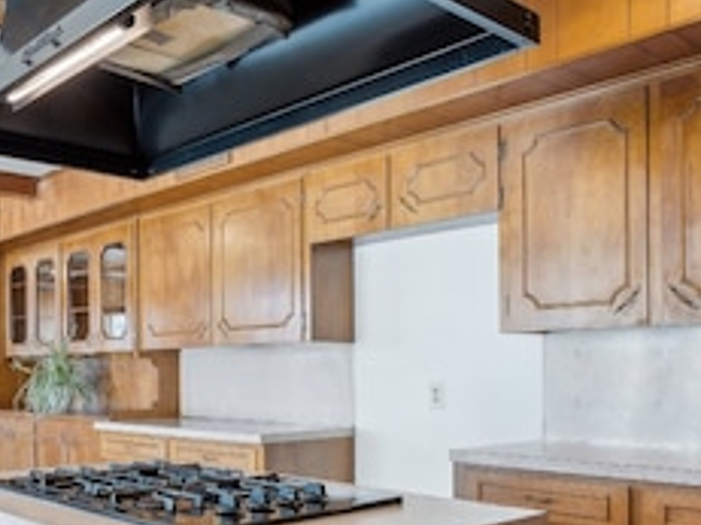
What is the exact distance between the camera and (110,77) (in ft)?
7.69

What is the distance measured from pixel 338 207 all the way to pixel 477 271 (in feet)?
2.11

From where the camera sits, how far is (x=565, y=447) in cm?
311

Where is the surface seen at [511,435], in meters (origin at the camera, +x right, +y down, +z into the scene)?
(0.58, 0.68, 3.44)

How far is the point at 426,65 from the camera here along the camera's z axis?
1.86m

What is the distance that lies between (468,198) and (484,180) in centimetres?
8

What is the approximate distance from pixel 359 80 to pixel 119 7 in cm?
65

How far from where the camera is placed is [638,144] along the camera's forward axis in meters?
2.99

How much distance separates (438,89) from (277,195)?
1.18 m

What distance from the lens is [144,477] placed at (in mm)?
2036

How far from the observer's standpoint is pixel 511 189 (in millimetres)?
3233

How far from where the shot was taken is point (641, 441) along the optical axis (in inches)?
123

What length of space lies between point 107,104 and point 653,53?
1624 millimetres

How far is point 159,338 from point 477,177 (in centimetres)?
211

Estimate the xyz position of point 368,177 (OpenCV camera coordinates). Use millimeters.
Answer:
(34, -338, 3664)

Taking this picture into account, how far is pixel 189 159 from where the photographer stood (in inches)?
92.0

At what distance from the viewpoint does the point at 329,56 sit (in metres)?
1.98

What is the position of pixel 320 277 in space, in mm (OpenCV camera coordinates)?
(-172, 79, 3922)
